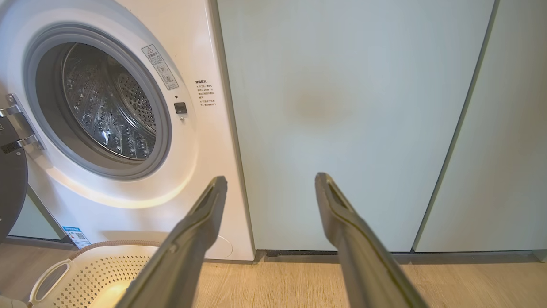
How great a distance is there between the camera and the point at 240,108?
1.337ft

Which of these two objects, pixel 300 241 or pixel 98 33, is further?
pixel 300 241

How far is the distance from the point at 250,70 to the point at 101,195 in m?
0.53

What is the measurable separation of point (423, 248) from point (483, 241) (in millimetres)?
143

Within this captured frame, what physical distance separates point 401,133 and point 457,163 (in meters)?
0.14

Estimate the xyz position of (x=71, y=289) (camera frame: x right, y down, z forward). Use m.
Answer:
(-0.507, 0.341, 0.514)

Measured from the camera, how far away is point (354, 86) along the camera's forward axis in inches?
14.70

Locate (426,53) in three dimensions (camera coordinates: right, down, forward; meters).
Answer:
(0.245, -0.161, 0.340)

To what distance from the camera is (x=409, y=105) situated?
1.251 ft

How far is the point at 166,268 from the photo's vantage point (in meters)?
0.07

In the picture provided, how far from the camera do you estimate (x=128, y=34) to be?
1.212ft

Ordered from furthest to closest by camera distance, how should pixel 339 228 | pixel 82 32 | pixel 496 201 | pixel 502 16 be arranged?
pixel 496 201 > pixel 82 32 > pixel 502 16 > pixel 339 228

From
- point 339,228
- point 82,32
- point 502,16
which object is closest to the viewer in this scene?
point 339,228

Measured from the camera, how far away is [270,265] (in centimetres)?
65.0

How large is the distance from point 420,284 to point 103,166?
2.898 feet

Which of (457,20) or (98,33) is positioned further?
(98,33)

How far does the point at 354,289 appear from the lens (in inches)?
2.55

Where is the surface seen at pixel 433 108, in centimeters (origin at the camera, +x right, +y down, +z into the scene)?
(28.3, -8.1, 38.0)

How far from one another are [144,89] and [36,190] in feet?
1.60

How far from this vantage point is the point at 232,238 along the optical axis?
0.59 meters

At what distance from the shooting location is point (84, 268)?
0.55 m

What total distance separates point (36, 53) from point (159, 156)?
308mm

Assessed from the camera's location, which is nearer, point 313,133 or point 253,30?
point 253,30
